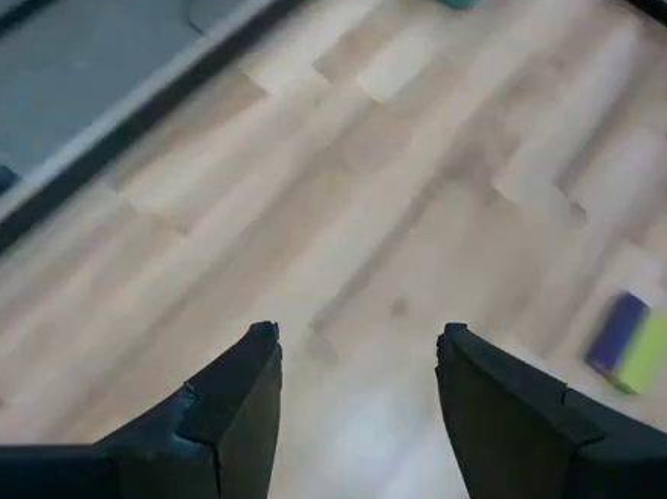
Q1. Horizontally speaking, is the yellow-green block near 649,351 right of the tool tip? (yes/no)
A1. Yes

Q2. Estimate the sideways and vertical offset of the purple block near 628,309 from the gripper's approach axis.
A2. Right by 265 mm, down by 135 mm

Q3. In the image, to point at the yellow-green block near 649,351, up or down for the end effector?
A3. Down

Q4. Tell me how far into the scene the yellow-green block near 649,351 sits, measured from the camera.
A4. 423 mm

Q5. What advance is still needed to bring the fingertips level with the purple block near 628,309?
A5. 298 mm

